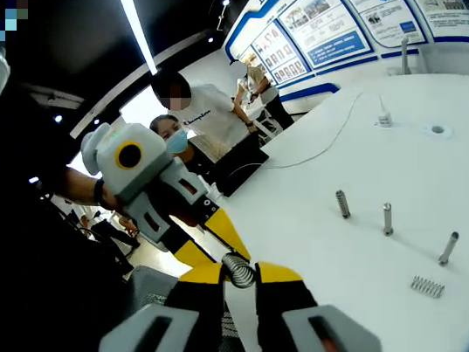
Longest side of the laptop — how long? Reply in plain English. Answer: Approximately 21.9 cm.
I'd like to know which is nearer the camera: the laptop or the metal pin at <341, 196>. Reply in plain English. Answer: Looks like the metal pin.
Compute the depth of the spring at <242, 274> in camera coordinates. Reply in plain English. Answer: 10.4 cm.
